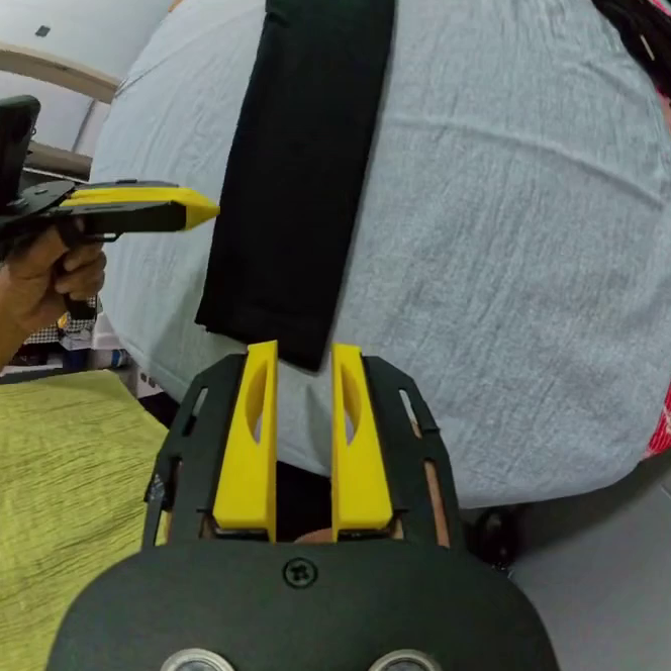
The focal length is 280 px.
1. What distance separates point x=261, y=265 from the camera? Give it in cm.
Around 28.4 cm
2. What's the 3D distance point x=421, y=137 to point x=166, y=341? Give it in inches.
Around 15.8 in
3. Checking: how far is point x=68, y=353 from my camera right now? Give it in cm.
Around 141.6 cm
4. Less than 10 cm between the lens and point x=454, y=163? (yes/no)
No
